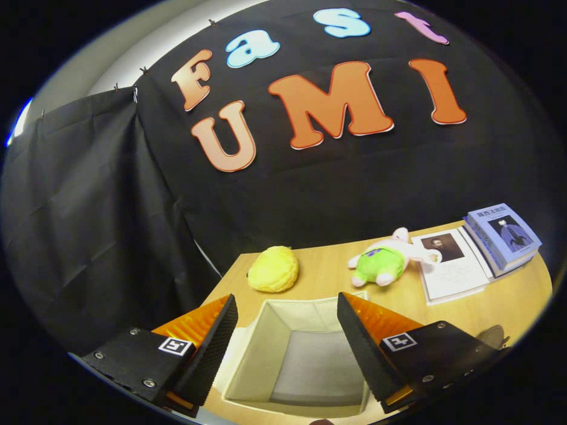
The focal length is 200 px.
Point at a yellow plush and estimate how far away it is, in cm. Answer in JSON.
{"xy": [273, 268], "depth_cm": 55.1}
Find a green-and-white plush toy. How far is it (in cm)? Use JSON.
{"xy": [387, 261], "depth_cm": 38.9}
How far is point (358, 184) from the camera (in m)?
0.670
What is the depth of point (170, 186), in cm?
92.9
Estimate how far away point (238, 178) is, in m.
0.812
